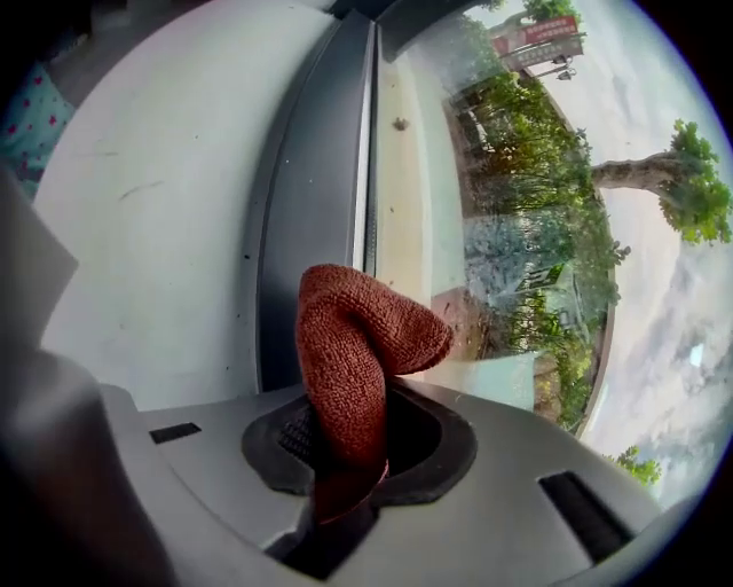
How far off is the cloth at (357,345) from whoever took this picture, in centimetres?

approximately 7.9 centimetres

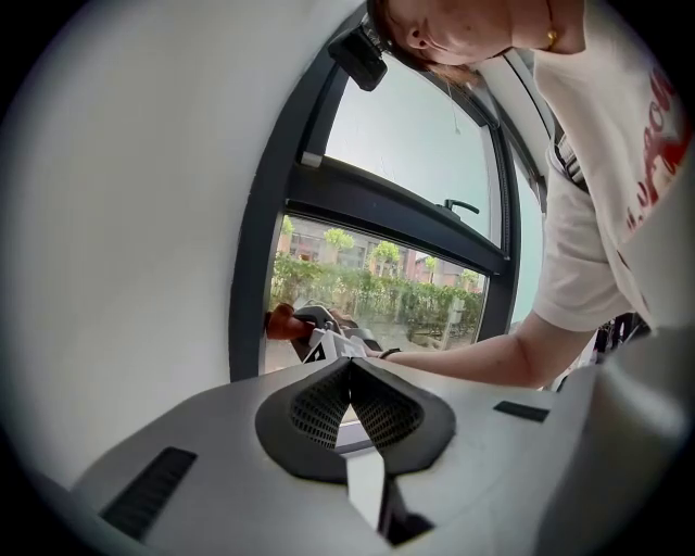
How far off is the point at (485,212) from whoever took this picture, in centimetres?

approximately 56.3 centimetres

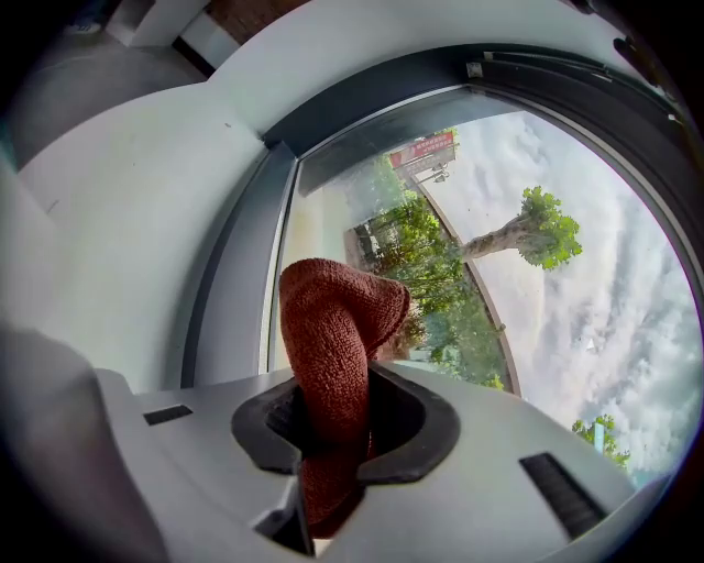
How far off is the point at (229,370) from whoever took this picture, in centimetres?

approximately 13.0 centimetres

